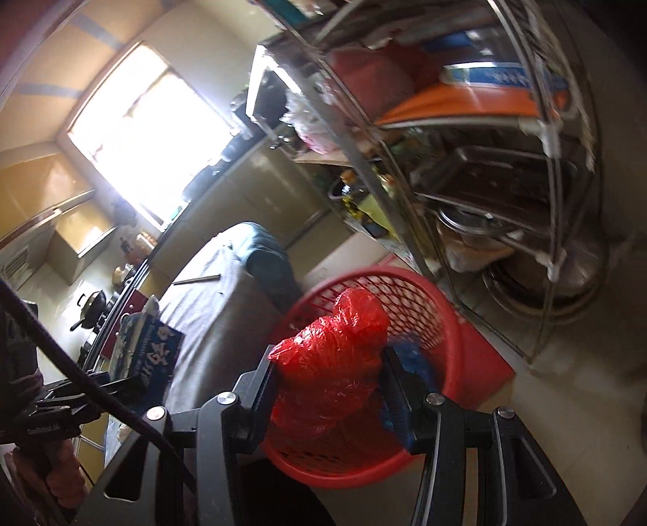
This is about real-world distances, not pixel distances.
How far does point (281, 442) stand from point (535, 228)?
1.307 ft

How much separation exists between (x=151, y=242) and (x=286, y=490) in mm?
2339

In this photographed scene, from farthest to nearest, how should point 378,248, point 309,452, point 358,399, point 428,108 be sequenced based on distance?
point 378,248 → point 428,108 → point 309,452 → point 358,399

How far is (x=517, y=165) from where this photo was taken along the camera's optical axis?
319 millimetres

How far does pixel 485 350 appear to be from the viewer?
257 millimetres

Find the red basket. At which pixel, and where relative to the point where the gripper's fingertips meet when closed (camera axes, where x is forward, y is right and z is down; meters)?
(437,308), offset (0.076, 0.096, -0.017)

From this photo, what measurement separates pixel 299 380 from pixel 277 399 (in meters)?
0.02

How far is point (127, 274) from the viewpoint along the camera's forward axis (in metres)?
1.59

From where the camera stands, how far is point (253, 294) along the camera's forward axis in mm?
328

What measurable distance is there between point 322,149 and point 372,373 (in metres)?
0.65

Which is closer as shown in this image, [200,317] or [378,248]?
[200,317]

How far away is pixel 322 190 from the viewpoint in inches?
43.63

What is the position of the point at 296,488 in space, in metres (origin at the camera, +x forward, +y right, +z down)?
(0.271, -0.045, 0.294)

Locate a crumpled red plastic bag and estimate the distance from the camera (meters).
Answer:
(336,364), 0.096 meters

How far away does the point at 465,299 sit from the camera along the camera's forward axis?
69.3 cm

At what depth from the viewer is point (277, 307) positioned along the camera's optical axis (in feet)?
1.13

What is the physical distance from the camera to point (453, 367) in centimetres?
16.2

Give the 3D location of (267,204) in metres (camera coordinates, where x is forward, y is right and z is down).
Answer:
(1.599, -0.408, -0.556)
